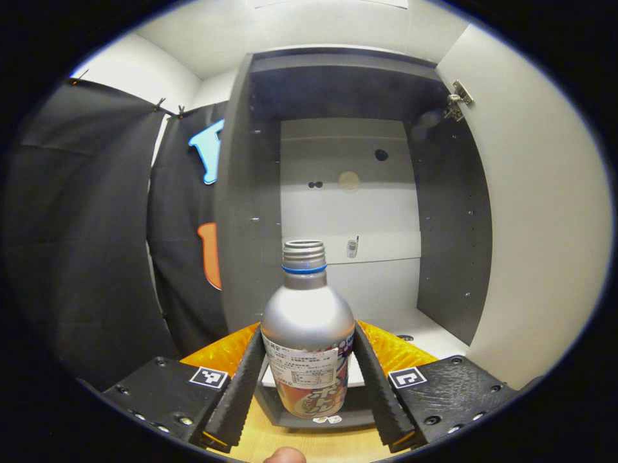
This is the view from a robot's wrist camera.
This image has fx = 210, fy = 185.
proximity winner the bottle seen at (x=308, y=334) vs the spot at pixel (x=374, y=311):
the bottle seen at (x=308, y=334)
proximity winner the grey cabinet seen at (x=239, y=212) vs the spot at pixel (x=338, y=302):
the spot at pixel (x=338, y=302)
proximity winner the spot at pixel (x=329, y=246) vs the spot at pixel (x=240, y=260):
the spot at pixel (x=240, y=260)
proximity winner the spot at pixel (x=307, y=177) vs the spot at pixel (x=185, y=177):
the spot at pixel (x=307, y=177)
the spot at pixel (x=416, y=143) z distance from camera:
16.7 in
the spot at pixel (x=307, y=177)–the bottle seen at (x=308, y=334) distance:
17.3 in
